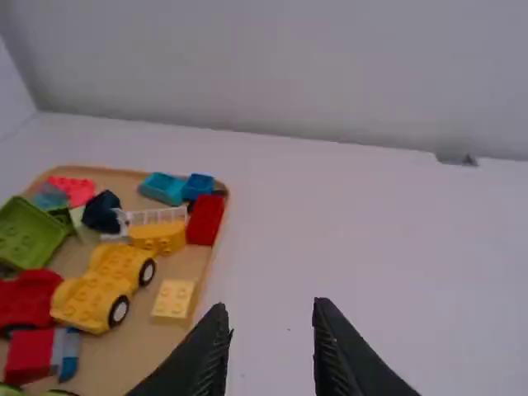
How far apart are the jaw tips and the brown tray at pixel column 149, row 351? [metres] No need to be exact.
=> Approximately 0.24 m.
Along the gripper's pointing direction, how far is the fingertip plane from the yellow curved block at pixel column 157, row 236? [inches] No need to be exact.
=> Approximately 9 in.
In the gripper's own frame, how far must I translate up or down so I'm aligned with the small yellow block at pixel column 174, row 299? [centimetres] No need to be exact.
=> The up/down offset of the small yellow block at pixel column 174, row 299 from the tool axis, in the gripper frame, is 15 cm down.
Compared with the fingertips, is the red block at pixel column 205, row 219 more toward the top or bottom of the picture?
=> The red block at pixel column 205, row 219 is nearer the top of the picture than the fingertips.
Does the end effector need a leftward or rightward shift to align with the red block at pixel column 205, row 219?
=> Left, I think.
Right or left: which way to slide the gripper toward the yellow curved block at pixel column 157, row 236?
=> I'd say left.
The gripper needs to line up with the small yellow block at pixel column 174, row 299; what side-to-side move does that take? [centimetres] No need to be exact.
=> Probably 9 cm to the left.
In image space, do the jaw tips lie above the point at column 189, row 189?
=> No.
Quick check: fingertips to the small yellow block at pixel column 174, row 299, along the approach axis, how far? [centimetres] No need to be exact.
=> About 16 cm.
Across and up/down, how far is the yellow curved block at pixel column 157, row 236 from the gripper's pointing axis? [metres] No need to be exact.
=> Shift 0.12 m to the left and 0.11 m down.
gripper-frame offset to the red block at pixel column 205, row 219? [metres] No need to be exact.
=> In the end effector's own frame, reaching the red block at pixel column 205, row 219 takes a move of 0.08 m to the left, 0.12 m down and 0.26 m forward.
